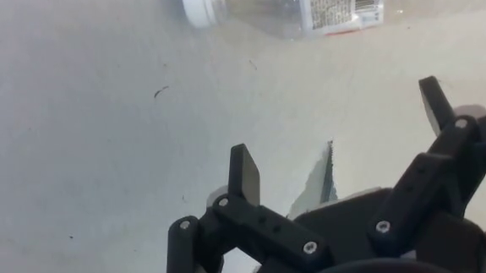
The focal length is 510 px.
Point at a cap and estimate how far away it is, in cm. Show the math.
Position in the image: (198, 7)
Edges: (184, 6), (211, 1)
Size in the image = √((211 − 184)² + (6 − 1)²) = 27 px
Real size ≈ 1.8 cm
Depth = focal length × real size / size in the image = 510 × 1.8 / 27 = 34.0 cm
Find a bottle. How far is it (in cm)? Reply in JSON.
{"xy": [292, 10], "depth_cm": 37.5}
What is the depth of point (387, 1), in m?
0.373
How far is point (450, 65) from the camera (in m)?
0.417
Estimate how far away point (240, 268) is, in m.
0.599
